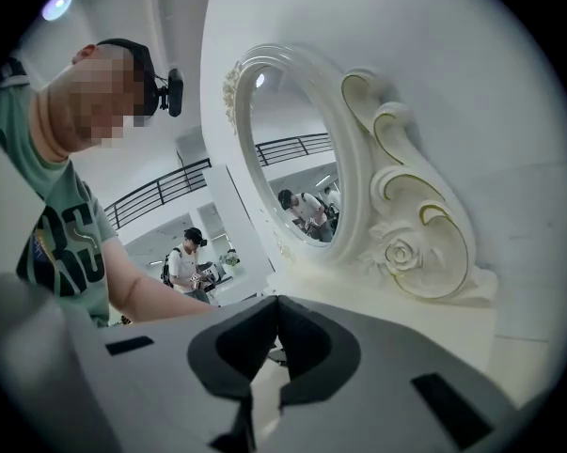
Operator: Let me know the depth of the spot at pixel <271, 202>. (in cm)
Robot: 59.4 centimetres.
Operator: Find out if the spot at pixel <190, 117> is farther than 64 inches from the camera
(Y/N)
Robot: Y.
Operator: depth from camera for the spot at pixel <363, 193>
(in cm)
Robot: 17.9 centimetres.
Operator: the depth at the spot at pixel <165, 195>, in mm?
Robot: 2843 millimetres.
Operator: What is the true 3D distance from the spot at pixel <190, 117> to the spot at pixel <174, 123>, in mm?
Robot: 493 millimetres.
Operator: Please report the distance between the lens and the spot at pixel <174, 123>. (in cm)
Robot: 281.9 centimetres.
